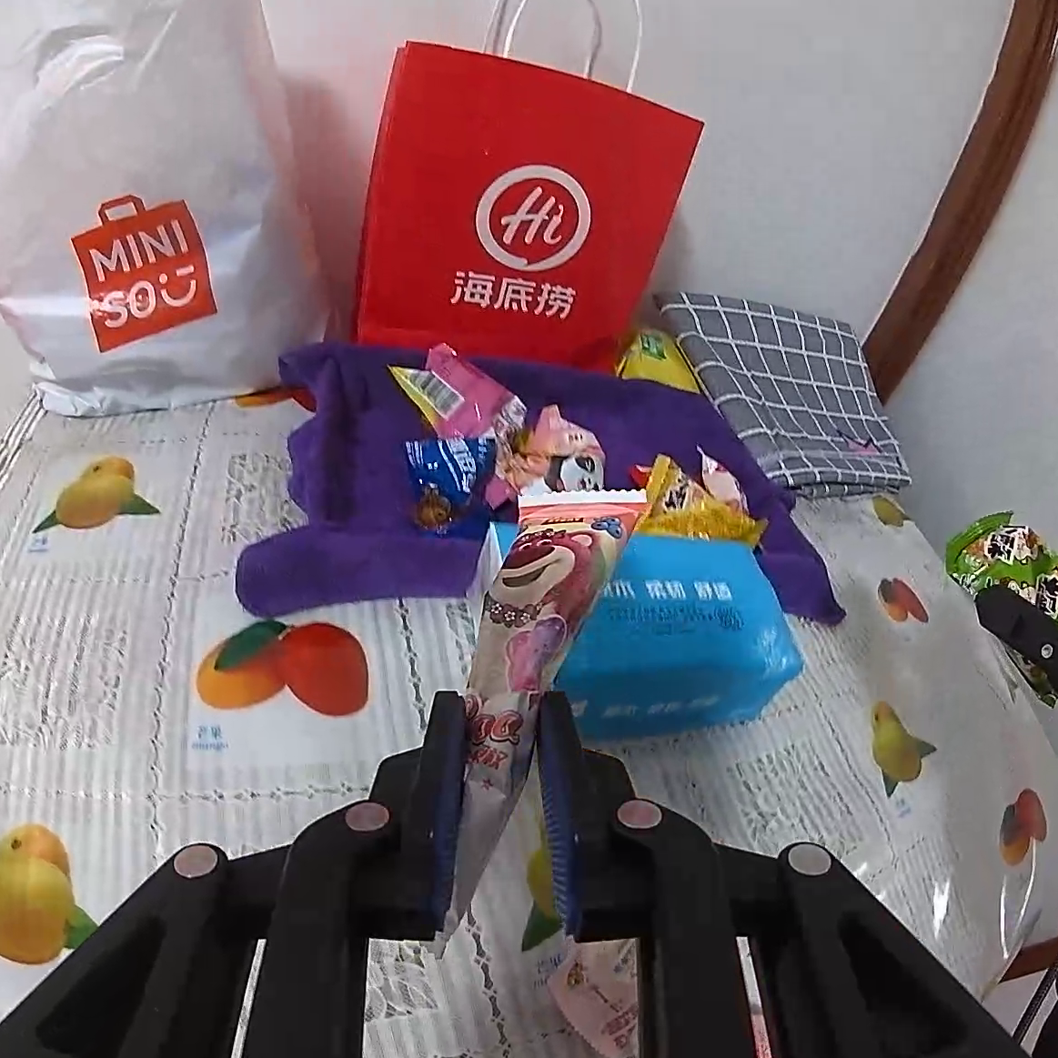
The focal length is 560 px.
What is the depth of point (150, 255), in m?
0.263
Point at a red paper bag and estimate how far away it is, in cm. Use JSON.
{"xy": [527, 206], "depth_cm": 33.5}
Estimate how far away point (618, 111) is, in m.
0.286
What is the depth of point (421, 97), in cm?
25.8
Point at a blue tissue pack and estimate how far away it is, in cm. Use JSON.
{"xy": [680, 645], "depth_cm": 23.6}
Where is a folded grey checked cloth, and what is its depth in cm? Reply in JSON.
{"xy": [780, 388], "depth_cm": 51.7}
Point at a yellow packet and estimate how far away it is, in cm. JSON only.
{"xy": [652, 357], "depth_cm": 47.9}
